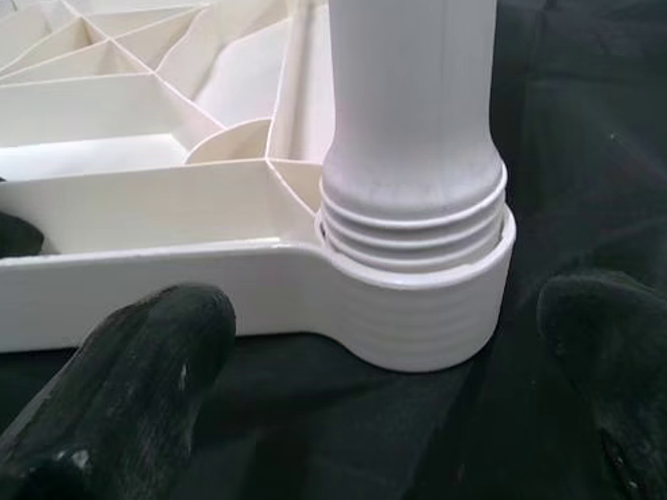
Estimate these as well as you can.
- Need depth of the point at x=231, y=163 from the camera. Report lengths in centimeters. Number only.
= 16.4
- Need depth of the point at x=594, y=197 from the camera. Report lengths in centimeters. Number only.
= 20.3
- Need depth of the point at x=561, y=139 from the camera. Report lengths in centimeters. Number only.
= 24.2
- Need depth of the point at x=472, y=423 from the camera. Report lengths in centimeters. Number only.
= 13.1
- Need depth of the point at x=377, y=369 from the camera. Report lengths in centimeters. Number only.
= 14.6
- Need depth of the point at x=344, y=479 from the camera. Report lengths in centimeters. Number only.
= 12.4
